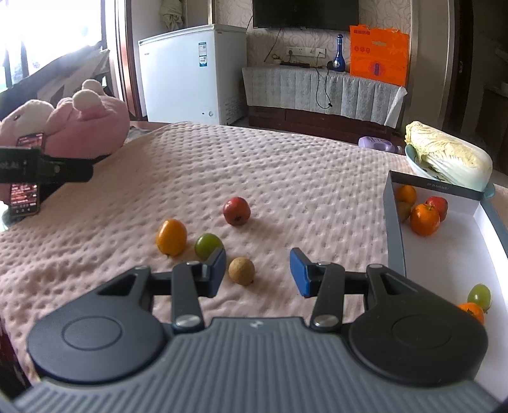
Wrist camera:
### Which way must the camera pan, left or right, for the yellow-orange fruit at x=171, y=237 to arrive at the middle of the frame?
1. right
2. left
2. left

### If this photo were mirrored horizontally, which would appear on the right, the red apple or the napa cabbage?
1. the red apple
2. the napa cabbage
1. the red apple

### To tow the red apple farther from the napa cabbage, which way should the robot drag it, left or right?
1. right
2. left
2. left

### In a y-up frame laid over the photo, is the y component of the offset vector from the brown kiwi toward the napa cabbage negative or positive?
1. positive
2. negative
1. positive

